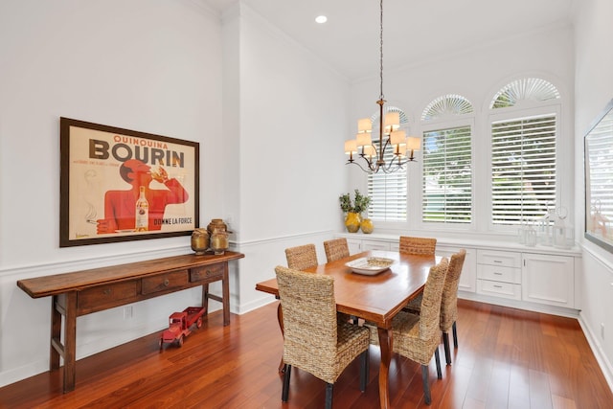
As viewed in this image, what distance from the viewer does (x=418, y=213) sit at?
5.19m

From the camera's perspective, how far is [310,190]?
5.00 metres

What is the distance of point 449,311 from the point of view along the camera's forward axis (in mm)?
2566

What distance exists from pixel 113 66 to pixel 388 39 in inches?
138

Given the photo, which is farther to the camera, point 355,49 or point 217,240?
point 355,49

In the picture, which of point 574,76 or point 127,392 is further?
point 574,76

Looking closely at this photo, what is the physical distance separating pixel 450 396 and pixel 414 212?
132 inches

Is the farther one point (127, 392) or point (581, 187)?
point (581, 187)

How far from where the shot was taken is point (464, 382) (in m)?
2.37

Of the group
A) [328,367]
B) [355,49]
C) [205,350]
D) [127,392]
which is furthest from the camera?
[355,49]

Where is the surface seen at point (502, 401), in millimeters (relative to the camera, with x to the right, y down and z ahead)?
(1355, 1365, 2141)

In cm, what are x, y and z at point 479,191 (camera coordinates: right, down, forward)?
(259, -20, 463)

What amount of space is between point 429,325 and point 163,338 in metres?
2.40

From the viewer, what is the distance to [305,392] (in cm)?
225

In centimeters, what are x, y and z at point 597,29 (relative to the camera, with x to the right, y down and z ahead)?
(260, -157, 277)

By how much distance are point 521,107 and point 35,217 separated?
5.67 m

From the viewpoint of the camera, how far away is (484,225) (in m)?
4.59

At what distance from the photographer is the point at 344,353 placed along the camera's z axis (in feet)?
6.53

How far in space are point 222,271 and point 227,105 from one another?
2042 mm

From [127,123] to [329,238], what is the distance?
353cm

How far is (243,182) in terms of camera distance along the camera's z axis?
3.83 m

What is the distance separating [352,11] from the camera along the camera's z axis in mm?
3777

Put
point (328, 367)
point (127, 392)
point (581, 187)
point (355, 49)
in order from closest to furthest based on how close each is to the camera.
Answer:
point (328, 367)
point (127, 392)
point (581, 187)
point (355, 49)
